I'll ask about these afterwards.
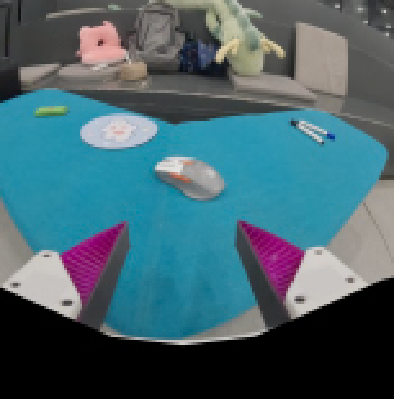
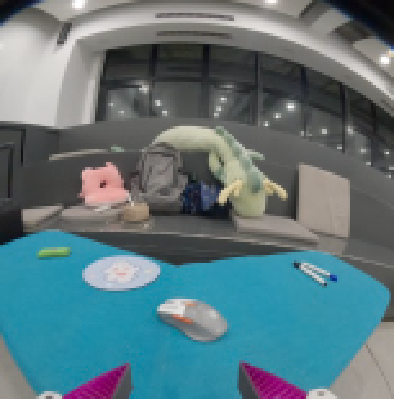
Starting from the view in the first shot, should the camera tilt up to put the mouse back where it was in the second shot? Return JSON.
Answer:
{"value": "yes"}
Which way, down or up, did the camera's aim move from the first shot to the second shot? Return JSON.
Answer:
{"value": "up"}
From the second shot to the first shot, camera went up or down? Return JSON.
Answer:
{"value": "down"}
